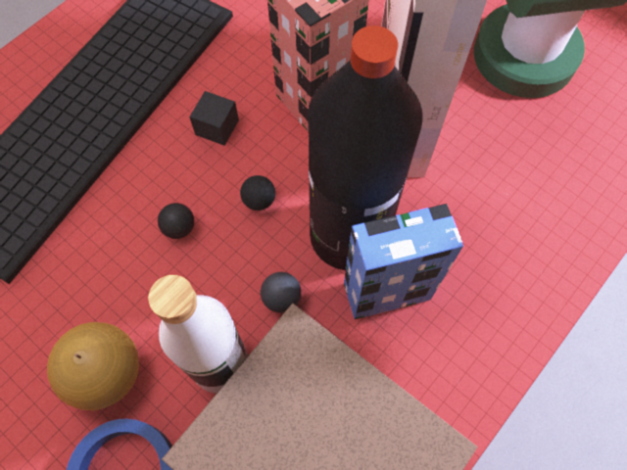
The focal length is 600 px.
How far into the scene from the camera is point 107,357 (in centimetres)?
54.9

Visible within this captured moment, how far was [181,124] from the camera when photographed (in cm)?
73.2

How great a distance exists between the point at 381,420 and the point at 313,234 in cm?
20.7

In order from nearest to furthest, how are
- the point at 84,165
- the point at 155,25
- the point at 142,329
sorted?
1. the point at 142,329
2. the point at 84,165
3. the point at 155,25

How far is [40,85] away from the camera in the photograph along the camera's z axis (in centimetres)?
75.4

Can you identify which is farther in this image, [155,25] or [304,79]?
[155,25]

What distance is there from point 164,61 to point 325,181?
1.197 ft

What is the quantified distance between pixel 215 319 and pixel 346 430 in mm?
151

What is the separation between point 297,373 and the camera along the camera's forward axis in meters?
0.528

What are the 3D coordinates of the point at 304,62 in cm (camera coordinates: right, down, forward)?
(-1.0, -17.7, 61.5)

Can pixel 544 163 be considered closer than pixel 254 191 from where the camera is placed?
No

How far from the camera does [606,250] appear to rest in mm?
667

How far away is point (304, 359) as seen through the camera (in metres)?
0.533

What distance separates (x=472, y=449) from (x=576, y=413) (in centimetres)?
104.4

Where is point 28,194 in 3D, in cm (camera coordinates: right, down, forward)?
(-31.9, -4.6, 67.5)

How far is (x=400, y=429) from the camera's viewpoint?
51.0 cm

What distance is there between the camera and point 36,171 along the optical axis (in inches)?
27.03

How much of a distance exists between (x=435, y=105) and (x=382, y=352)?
0.254 metres

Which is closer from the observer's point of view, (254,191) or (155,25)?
(254,191)

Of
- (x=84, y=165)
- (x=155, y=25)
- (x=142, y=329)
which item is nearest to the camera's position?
(x=142, y=329)

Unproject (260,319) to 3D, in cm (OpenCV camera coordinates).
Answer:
(-5.6, 9.0, 63.6)

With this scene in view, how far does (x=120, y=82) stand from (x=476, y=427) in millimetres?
565

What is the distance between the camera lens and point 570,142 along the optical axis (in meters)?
0.722
